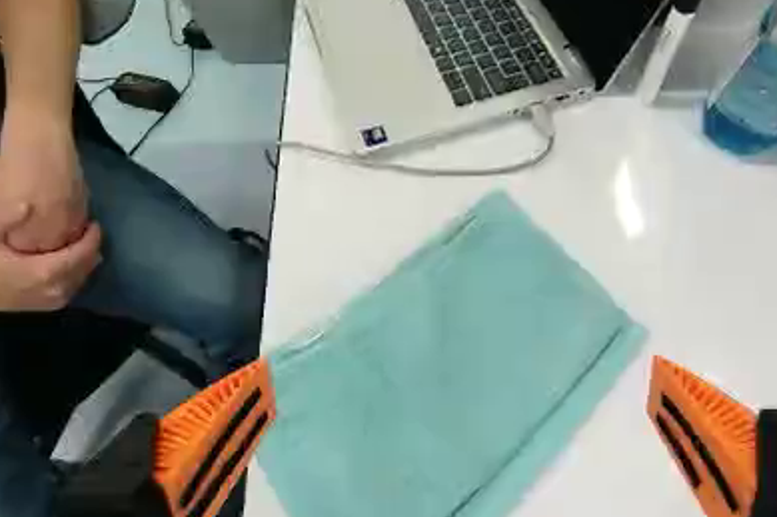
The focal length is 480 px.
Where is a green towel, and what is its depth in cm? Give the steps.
Position in the image: (428, 404)
Opposite edges: (338, 315), (524, 491)
Apparent size = √((524 - 338)² + (491 - 315)²) = 256 px
True size ≈ 16.0 cm
Depth = focal length · true size / apparent size = 480 · 16.0 / 256 = 30.0 cm
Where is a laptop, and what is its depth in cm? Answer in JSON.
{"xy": [456, 18], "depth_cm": 46.0}
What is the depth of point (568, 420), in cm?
30.0
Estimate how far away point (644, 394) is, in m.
0.314
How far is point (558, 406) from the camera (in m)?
0.300
